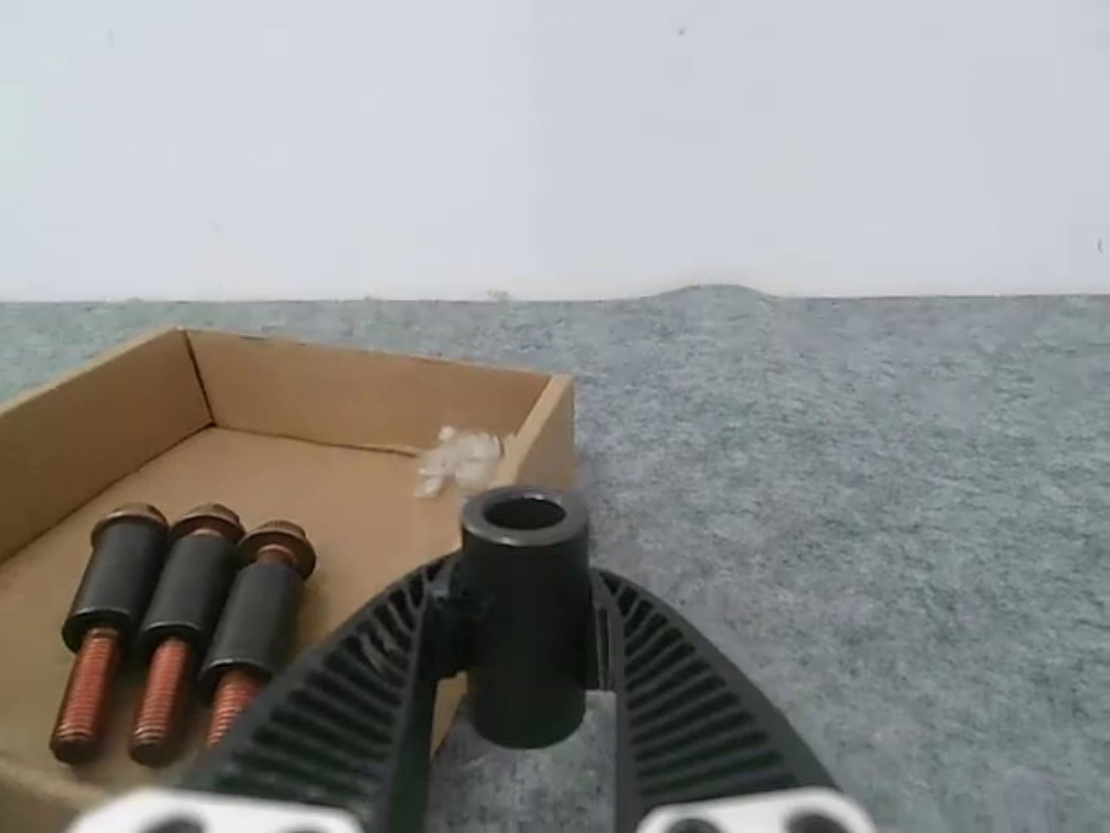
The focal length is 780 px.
(1) i wonder if the sleeve is wider than 2.8 cm
Yes or no?
Solution: no
(2) Work out how long the sleeve is. Measure in cm. Reply in plain English.
Solution: 3.8 cm or so.
